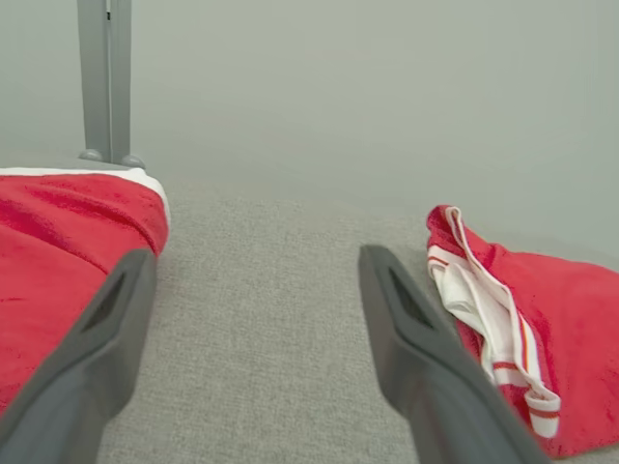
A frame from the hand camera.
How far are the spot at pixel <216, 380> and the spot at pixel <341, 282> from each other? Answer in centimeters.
12.4 centimeters
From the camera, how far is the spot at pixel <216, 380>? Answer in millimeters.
259 millimeters
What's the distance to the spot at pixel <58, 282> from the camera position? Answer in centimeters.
22.6 centimeters
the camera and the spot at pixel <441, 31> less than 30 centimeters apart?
nope
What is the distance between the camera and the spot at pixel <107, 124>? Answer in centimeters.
74.5 centimeters
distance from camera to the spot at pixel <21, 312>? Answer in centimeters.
20.4 centimeters
